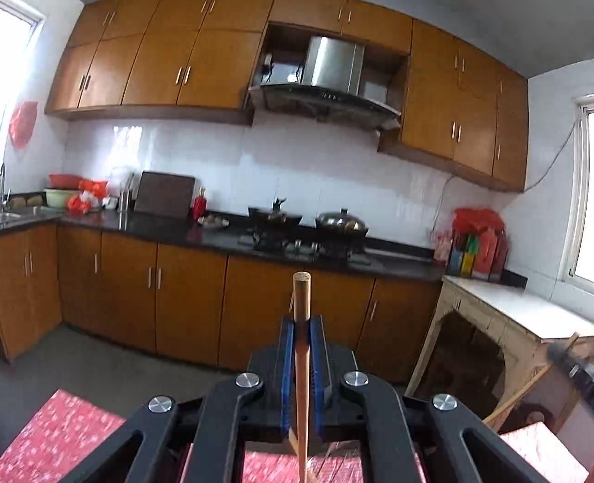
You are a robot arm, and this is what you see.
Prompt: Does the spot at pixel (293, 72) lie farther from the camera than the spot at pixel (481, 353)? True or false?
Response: true

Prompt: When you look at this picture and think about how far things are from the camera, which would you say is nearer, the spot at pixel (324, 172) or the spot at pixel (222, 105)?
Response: spot at pixel (222, 105)

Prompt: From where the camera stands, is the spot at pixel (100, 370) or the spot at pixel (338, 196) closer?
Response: spot at pixel (100, 370)

